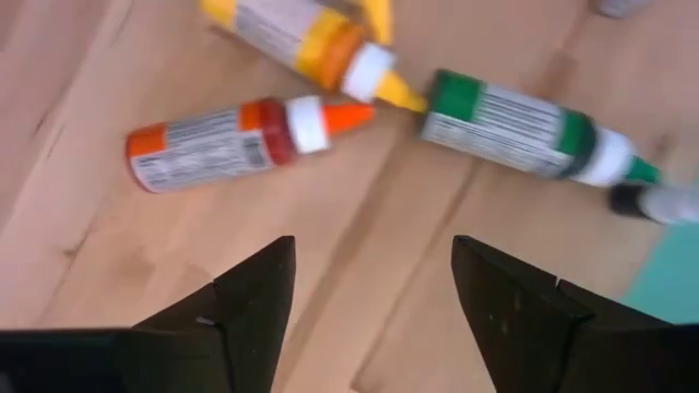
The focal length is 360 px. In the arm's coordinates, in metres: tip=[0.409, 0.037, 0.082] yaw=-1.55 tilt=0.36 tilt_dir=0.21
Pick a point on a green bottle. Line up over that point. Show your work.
Green bottle: at (488, 121)
Going straight down, the gripper lands at: (380, 229)
Gap right in the picture ~ 0.048 m
Gap up in the picture ~ 0.052 m
Picture right, in the arm's axes = (cos(yaw), sin(yaw)) = (cos(-1.55), sin(-1.55)) = (0.021, -1.000)
Picture up, in the arm's axes = (-sin(yaw), cos(yaw)) = (1.000, 0.021)
Move = gap right * picture right + gap up * picture up = 0.048 * (0.021, -1.000) + 0.052 * (1.000, 0.021) = (0.053, -0.047) m
Target = tip + move = (0.409, 0.037) + (0.053, -0.047) = (0.462, -0.010) m
Length of the move = sqrt(0.053**2 + (-0.047)**2) = 0.071 m
Already lined up (within 0.02 m)? 0.071 >= 0.02, so no
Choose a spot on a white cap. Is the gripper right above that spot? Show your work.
White cap: at (372, 61)
Going straight down, the gripper lands at: (380, 229)
Gap right in the picture ~ -0.003 m
Gap up in the picture ~ 0.081 m
Picture right, in the arm's axes = (cos(yaw), sin(yaw)) = (cos(-1.55), sin(-1.55)) = (0.021, -1.000)
Picture up, in the arm's axes = (-sin(yaw), cos(yaw)) = (1.000, 0.021)
Move = gap right * picture right + gap up * picture up = -0.003 * (0.021, -1.000) + 0.081 * (1.000, 0.021) = (0.081, 0.005) m
Target = tip + move = (0.409, 0.037) + (0.081, 0.005) = (0.490, 0.042) m
Length of the move = sqrt(0.081**2 + 0.005**2) = 0.081 m
Lined up (within 0.02 m)? 0.081 >= 0.02, so no
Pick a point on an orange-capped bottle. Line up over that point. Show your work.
Orange-capped bottle: at (234, 142)
Going straight down, the gripper lands at: (380, 229)
Gap right in the picture ~ -0.068 m
Gap up in the picture ~ 0.043 m
Picture right, in the arm's axes = (cos(yaw), sin(yaw)) = (cos(-1.55), sin(-1.55)) = (0.021, -1.000)
Picture up, in the arm's axes = (-sin(yaw), cos(yaw)) = (1.000, 0.021)
Move = gap right * picture right + gap up * picture up = -0.068 * (0.021, -1.000) + 0.043 * (1.000, 0.021) = (0.042, 0.069) m
Target = tip + move = (0.409, 0.037) + (0.042, 0.069) = (0.451, 0.106) m
Length of the move = sqrt(0.042**2 + 0.069**2) = 0.081 m
Already lined up (within 0.02 m)? 0.081 >= 0.02, so no
